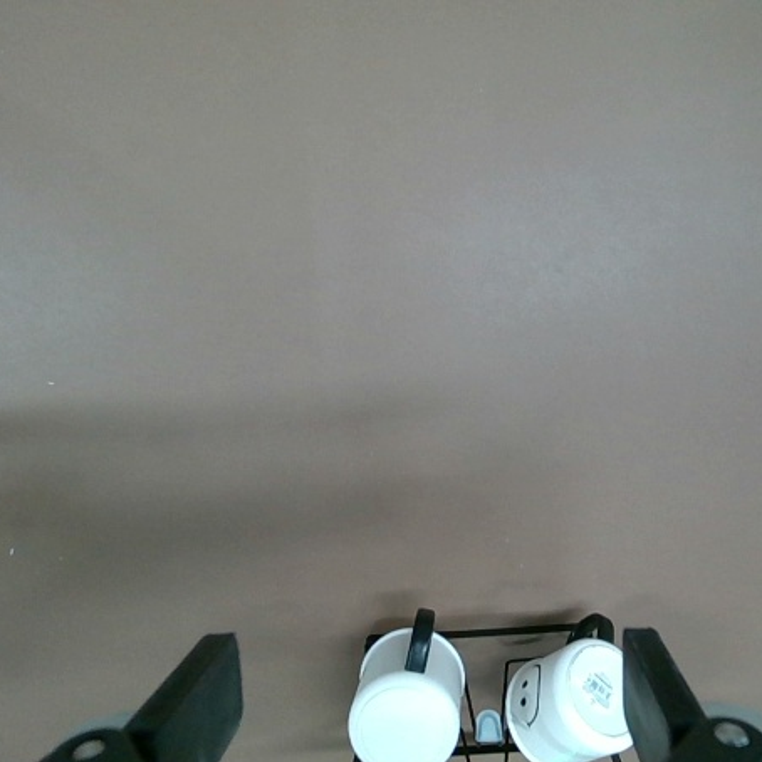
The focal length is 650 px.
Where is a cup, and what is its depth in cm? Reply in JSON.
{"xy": [407, 704], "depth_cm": 49.4}
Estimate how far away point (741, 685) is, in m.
0.668
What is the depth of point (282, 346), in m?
0.603
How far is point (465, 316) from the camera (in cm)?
60.4
